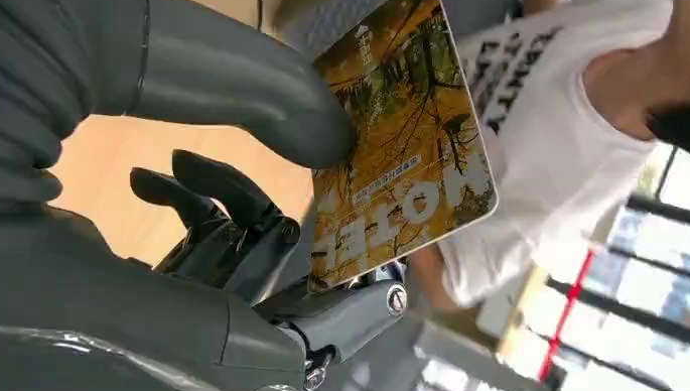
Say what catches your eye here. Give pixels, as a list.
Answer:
- card [401, 140]

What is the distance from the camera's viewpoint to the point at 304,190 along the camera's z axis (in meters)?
0.61

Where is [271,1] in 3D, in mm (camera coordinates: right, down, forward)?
(-79, -209, 479)

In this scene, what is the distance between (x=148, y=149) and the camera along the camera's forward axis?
416mm

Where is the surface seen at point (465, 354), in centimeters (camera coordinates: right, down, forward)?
(87.2, 114.7, 307.1)

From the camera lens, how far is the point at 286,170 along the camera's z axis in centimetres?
57.4

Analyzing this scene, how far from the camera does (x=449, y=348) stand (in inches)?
123.63

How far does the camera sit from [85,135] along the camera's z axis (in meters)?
0.37

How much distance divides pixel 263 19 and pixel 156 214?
0.23 metres

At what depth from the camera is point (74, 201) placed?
0.38 meters

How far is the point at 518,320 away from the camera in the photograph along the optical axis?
7.434 ft

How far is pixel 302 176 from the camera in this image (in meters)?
0.60
